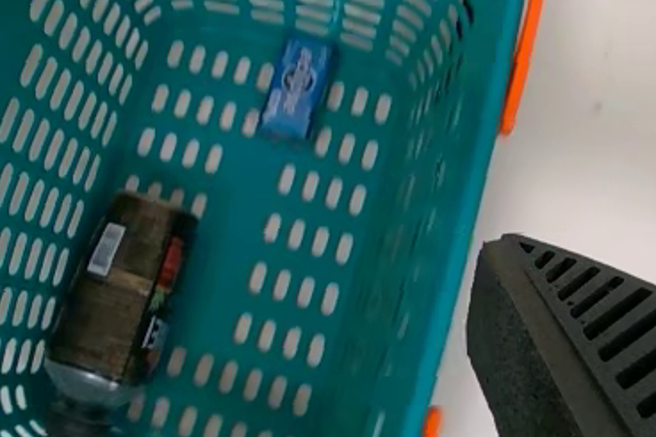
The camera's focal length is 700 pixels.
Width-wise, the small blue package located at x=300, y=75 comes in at 4 cm.
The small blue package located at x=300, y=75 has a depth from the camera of 50 cm.
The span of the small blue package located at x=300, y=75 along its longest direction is 8 cm.
